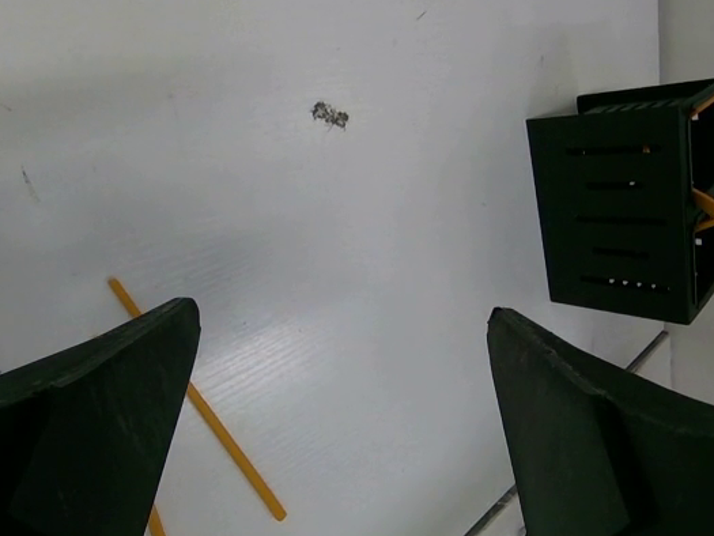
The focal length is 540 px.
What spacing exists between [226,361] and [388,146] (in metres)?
0.181

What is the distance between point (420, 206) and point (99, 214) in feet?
0.743

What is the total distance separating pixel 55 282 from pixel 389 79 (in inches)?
9.61

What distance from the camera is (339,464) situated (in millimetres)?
375

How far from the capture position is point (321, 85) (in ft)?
1.082

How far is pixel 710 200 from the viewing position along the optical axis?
0.398m

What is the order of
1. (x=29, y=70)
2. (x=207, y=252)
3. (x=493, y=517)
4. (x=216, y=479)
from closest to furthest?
(x=29, y=70) → (x=207, y=252) → (x=216, y=479) → (x=493, y=517)

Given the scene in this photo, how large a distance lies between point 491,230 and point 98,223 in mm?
320

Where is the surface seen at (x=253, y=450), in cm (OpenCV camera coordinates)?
(-6.3, 11.1, 32.6)

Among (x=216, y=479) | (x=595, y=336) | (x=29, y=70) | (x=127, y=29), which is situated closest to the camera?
(x=29, y=70)

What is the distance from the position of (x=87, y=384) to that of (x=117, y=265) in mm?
184

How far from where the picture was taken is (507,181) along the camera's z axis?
47.4 cm

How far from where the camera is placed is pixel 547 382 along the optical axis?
0.333 feet

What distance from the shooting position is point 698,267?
504 mm

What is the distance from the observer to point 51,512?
0.270ft

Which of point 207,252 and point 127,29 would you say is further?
point 207,252

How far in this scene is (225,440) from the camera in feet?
1.022

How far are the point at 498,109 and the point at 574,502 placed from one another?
41.3cm

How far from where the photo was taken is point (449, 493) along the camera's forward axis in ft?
1.529

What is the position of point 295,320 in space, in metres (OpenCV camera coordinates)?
(-0.038, 0.033, 0.337)

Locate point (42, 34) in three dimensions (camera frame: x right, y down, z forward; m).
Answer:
(-0.137, -0.102, 0.230)

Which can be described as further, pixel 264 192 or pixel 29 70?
pixel 264 192

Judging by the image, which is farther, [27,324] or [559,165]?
[559,165]
